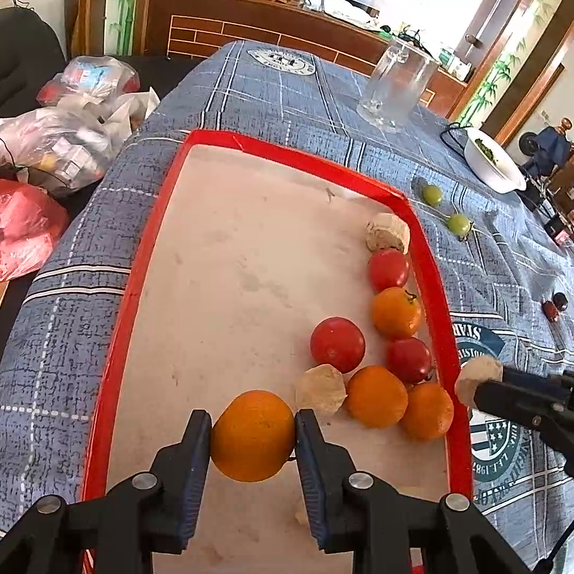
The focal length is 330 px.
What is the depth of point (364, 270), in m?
0.236
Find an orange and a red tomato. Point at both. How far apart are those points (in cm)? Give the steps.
Orange: at (254, 432), depth ≈ 10.8 cm
Red tomato: at (336, 342), depth ≈ 17.0 cm
Offset across the image ≈ 5.3 cm
Depth offset = 17.0 - 10.8 = 6.2 cm
Distance = √(offset across the image² + depth offset²) = √(5.3² + 6.2²) = 8.2 cm
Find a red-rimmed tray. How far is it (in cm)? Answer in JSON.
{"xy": [251, 248], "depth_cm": 21.5}
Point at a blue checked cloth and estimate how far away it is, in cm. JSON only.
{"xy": [499, 277], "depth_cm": 29.6}
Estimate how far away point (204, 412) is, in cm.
11.5
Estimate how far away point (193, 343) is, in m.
0.175
